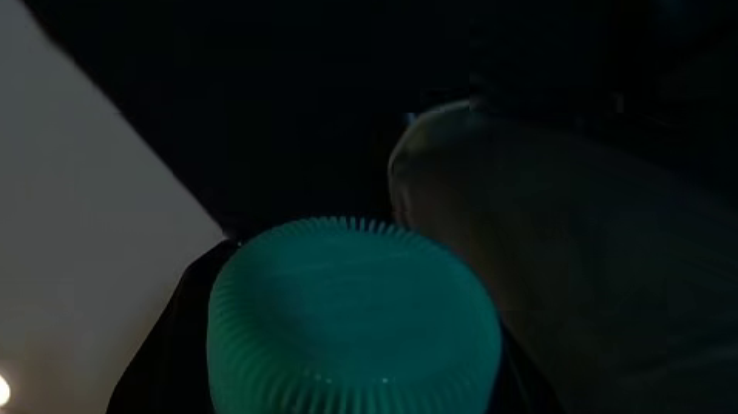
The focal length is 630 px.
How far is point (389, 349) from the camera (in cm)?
6.3
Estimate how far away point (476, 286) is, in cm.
7.4
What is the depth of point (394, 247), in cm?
7.5
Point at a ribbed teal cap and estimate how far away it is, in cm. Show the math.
Location: (355, 337)
Opposite edges: (207, 343), (489, 390)
Apparent span = sqrt((489 - 207)^2 + (390 - 343)^2) = 286 px
True span: about 3.0 cm
Depth = focal length * true span / apparent span = 630 * 3.0 / 286 = 6.6 cm
